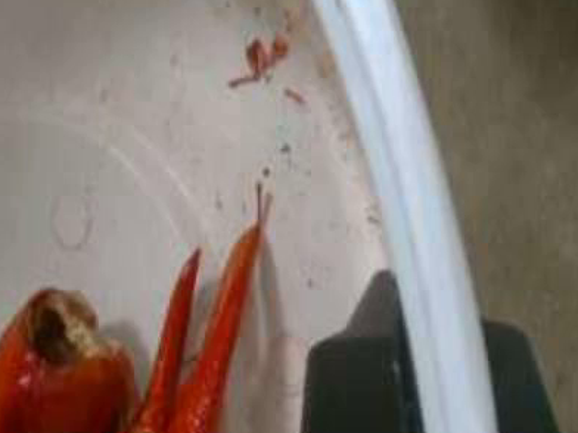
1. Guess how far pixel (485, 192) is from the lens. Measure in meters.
Approx. 0.735 metres
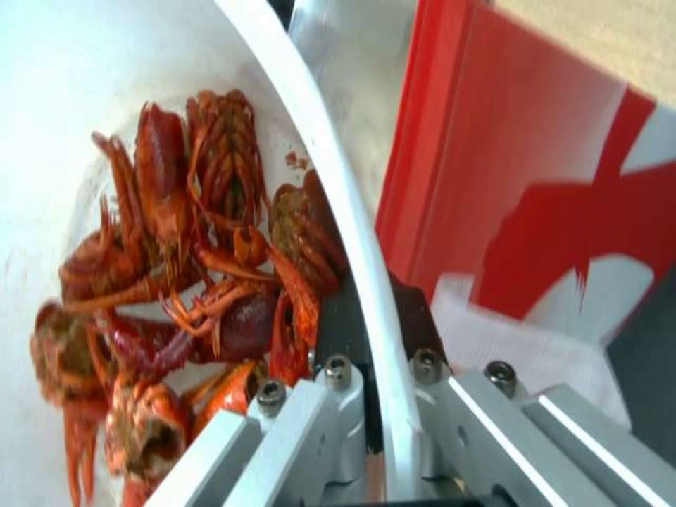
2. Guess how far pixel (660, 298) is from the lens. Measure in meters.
Approx. 0.295 metres
